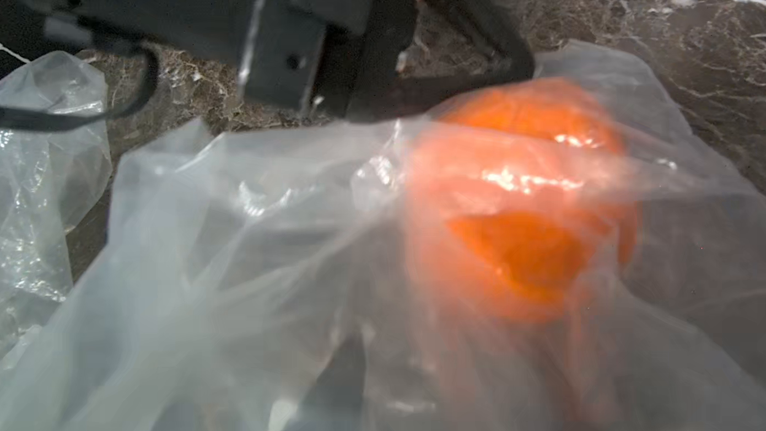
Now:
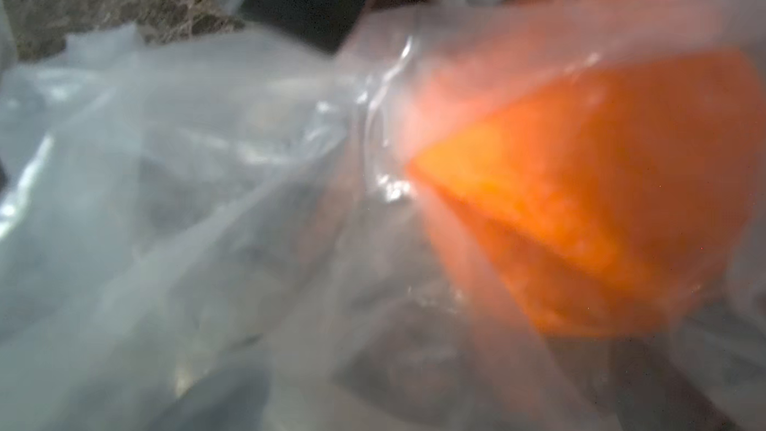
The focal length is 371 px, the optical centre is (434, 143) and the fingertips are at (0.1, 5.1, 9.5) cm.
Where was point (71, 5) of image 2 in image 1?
[141, 121]
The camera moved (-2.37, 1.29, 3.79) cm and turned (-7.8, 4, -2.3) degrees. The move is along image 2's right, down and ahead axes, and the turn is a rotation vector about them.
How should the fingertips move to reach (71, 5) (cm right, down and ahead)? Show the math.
Match in image 1: (141, 121)
Lens distortion: small, but non-square pixels can throw off triangulation
Estimated depth ≈ 20.0 cm
Right of the camera ≈ -19.6 cm
Down from the camera ≈ -7.0 cm
Offset = (right, down, depth) - fingertips = (-19.6, -7.0, 20.0) - (0.1, 5.1, 9.5) = (-19.7, -12.1, 10.5) cm
Between the fingers? no
